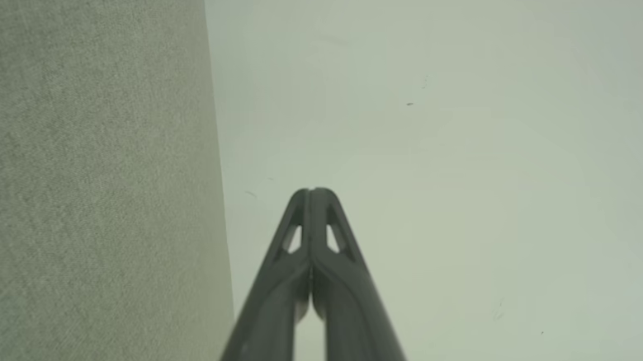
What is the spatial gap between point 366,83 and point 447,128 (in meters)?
0.13

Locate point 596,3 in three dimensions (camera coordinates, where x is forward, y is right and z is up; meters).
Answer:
(0.463, 0.320, 0.207)

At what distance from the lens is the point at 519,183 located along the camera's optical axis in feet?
1.96

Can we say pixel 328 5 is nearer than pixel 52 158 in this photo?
No

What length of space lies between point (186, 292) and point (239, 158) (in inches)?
14.06

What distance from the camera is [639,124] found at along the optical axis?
532mm

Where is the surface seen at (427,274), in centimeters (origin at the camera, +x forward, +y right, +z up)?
(69.2, 17.5, -15.6)

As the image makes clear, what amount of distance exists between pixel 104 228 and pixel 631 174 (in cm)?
65.8

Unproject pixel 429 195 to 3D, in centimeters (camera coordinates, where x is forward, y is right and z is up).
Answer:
(62.9, 16.4, -2.3)

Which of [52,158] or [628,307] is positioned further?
[628,307]

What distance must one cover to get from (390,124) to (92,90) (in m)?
0.47

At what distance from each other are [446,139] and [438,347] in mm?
416

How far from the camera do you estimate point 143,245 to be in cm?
22.0

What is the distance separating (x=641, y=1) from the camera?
45.5 centimetres

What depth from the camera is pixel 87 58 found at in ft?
0.49

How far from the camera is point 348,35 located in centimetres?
52.0

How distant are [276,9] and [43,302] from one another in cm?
45.3

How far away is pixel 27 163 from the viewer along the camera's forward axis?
12.6cm

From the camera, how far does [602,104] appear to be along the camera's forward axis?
1.721 ft

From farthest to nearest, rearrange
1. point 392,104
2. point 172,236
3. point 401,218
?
point 401,218
point 392,104
point 172,236

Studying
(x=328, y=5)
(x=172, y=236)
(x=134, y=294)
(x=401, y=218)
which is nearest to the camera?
(x=134, y=294)

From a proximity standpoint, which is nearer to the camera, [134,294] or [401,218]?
[134,294]

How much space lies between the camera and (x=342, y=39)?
0.52m
